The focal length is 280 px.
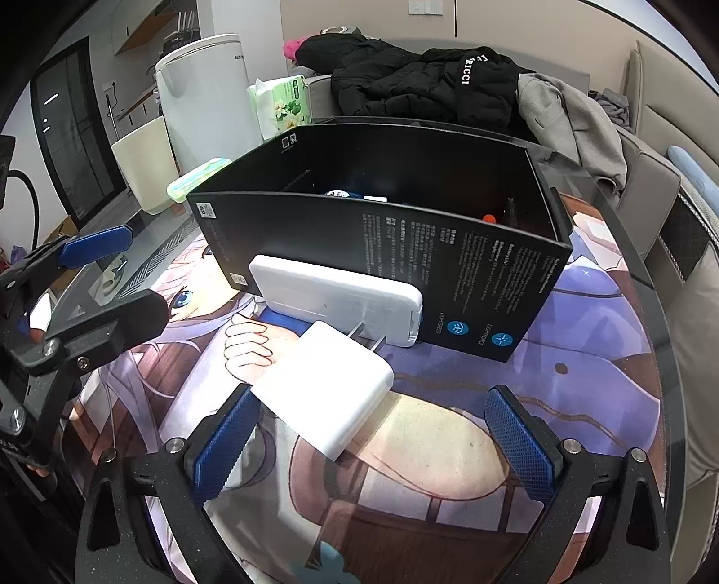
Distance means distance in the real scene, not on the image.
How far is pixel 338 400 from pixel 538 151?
52.3 cm

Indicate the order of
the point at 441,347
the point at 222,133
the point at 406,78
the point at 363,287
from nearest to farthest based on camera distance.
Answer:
the point at 363,287, the point at 441,347, the point at 222,133, the point at 406,78

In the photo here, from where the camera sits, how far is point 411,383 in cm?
12.4

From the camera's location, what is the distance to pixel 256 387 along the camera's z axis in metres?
0.097

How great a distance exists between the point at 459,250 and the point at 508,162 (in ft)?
0.386

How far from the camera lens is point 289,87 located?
330 millimetres

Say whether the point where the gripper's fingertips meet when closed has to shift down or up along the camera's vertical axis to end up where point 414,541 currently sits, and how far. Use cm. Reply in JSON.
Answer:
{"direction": "down", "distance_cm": 5.4}

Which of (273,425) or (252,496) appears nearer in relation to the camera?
(252,496)

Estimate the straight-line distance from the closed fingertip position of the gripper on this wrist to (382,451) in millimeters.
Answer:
33

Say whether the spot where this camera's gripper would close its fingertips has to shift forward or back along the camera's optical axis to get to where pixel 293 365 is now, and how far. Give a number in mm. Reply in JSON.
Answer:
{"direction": "back", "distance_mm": 26}

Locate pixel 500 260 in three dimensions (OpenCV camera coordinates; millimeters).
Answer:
(44, -18, 86)

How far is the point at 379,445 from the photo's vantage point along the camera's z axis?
10.7 cm

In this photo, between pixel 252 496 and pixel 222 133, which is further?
pixel 222 133

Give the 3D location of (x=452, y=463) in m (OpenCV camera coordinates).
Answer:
(0.034, 0.064, 0.099)

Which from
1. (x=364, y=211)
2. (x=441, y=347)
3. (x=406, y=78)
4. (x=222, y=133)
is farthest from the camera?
(x=406, y=78)

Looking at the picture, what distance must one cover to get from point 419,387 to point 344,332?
47mm

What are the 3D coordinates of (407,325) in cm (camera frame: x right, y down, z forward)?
(1.5, 0.6, 12.0)

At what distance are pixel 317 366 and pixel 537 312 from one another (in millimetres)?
89

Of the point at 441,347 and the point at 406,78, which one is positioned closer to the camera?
the point at 441,347

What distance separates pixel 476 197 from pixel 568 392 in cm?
14.4

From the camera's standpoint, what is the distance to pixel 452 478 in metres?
0.095

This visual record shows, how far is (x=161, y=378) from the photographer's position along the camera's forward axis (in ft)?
0.418

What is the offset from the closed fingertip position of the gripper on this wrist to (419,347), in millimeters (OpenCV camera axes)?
(22, -19, 7)

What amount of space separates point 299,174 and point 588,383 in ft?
0.815

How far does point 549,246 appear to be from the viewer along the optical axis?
74mm

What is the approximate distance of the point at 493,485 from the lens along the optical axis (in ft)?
0.298

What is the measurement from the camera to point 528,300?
9.4 centimetres
